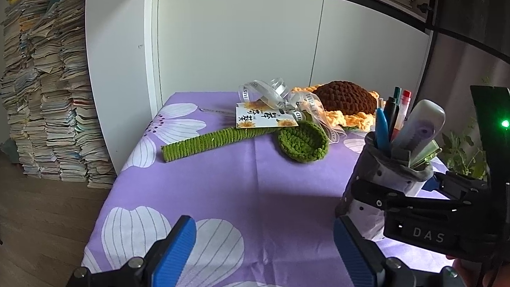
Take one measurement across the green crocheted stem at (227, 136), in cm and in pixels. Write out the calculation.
True size ≈ 15.9 cm
Endpoints: (161, 153), (269, 127)
Size in the image = √((269 − 161)² + (153 − 127)²) = 111 px
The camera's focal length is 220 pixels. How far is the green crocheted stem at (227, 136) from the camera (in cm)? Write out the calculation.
Distance = focal length × true size / size in the image = 220 × 15.9 / 111 = 31.5 cm
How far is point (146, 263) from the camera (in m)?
0.069
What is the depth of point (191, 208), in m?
0.215
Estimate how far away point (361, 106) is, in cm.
33.9
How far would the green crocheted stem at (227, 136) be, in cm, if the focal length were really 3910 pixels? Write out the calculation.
Distance = focal length × true size / size in the image = 3910 × 15.9 / 111 = 560.1 cm
